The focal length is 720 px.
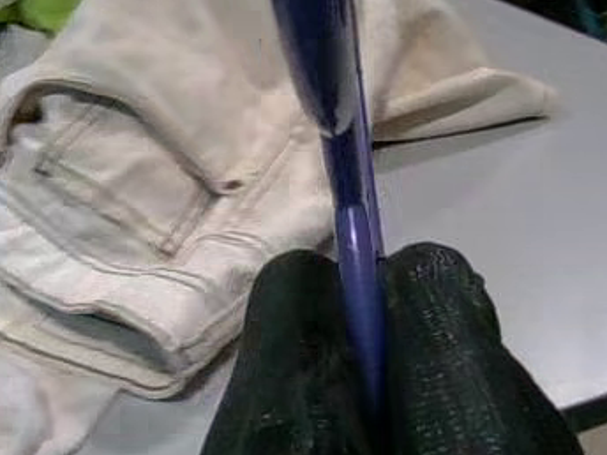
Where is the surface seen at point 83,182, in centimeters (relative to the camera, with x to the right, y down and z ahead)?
(-10.1, -2.1, 33.2)

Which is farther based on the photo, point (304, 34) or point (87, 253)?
point (87, 253)

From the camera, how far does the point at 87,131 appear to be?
34.3 centimetres

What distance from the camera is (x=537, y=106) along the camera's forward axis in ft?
1.503

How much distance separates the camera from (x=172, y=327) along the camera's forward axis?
10.28 inches

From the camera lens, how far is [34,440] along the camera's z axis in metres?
0.249

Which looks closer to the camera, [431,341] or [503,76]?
[431,341]

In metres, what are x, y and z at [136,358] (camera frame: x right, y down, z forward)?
(-0.066, 0.053, 0.287)

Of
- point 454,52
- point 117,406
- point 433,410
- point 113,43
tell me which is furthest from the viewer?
point 454,52

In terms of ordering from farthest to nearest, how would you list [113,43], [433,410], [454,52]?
1. [454,52]
2. [113,43]
3. [433,410]

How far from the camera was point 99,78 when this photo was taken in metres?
0.352

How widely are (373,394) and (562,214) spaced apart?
320 mm

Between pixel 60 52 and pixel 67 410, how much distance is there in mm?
187

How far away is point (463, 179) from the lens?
40.8cm

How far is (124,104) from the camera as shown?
352 mm

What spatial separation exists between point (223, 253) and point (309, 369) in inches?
9.36

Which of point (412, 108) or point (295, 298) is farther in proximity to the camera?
point (412, 108)

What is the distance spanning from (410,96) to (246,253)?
181 millimetres

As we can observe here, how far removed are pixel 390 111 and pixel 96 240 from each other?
7.45 inches

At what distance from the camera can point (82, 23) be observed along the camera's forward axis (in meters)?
0.380

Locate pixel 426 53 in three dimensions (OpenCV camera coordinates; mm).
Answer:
(82, -115, 470)

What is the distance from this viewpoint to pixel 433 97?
0.436m

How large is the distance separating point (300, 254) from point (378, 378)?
0.020m
